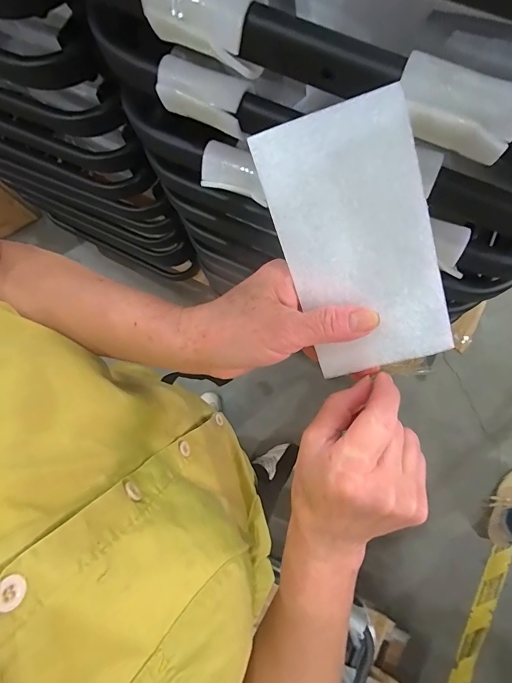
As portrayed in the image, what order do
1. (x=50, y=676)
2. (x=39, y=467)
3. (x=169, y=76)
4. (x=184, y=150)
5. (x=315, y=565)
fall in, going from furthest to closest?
(x=184, y=150) > (x=169, y=76) > (x=315, y=565) > (x=39, y=467) > (x=50, y=676)

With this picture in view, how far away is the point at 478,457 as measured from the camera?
3.829 ft

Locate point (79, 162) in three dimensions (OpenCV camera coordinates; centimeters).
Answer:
(-28.2, -29.4, 66.8)

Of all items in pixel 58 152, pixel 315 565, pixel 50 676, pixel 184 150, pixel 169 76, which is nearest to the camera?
pixel 50 676

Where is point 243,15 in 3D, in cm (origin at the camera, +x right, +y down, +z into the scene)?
(-0.5, -21.9, 26.4)

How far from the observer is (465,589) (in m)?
1.105

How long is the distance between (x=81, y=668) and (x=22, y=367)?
14.0 centimetres

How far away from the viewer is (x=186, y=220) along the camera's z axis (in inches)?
25.52

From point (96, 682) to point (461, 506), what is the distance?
4.172ft

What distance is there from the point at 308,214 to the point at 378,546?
1.288 metres

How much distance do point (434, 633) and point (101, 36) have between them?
1.555 meters

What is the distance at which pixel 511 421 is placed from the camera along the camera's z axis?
3.815ft

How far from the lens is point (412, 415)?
125.0 centimetres

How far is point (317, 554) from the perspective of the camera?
0.228m

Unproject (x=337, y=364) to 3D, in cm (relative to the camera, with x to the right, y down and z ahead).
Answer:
(5.3, 1.5, 23.6)

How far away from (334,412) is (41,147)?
696mm

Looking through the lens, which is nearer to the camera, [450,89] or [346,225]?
[346,225]

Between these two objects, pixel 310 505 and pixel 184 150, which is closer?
pixel 310 505

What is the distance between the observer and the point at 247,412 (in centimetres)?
128.8

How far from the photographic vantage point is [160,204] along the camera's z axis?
2.681ft

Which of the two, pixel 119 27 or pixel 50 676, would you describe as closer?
pixel 50 676

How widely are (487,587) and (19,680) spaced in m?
1.414

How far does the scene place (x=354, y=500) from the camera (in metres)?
0.190
